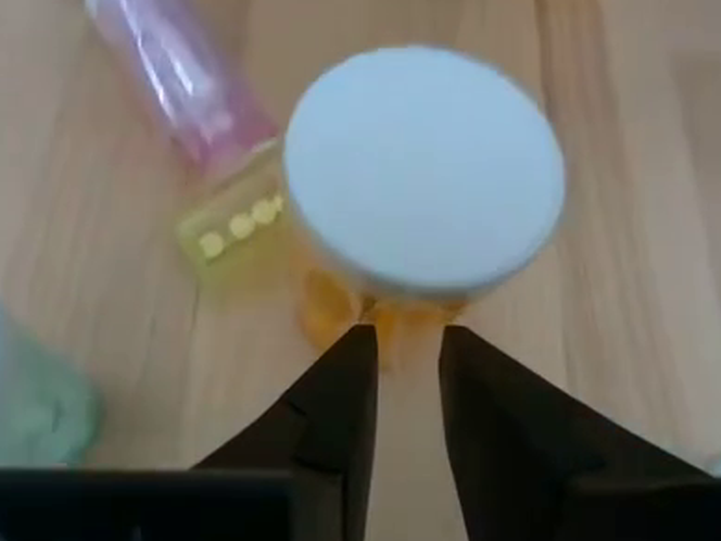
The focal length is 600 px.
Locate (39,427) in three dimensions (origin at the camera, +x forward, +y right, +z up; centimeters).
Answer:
(10.6, -5.7, -2.8)

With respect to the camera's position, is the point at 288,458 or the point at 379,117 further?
the point at 379,117

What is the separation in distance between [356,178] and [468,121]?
2.2cm

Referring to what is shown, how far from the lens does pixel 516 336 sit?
0.16 metres

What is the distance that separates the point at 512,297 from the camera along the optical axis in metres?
0.16

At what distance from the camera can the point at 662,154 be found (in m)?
0.19

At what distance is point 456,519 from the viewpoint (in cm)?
13.7

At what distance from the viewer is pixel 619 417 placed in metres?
0.15

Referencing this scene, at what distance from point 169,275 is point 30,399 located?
0.193ft

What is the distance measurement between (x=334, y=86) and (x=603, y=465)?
68 millimetres

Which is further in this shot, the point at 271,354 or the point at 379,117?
the point at 271,354

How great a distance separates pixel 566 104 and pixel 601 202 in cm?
3.5

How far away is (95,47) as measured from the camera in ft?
0.57

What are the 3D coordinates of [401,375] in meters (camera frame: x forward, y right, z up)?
(0.148, 0.010, -0.026)

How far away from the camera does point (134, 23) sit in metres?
0.16

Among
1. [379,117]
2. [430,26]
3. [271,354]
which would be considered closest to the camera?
[379,117]

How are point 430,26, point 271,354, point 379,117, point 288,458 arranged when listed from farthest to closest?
1. point 430,26
2. point 271,354
3. point 379,117
4. point 288,458

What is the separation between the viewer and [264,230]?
15.8cm

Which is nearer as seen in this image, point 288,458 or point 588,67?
point 288,458

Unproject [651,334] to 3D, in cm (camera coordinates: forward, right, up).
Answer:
(16.2, 7.8, -1.7)

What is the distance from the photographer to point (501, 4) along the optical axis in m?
0.20

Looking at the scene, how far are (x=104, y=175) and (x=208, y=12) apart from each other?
65mm

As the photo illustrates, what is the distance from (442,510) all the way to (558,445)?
8.0 centimetres
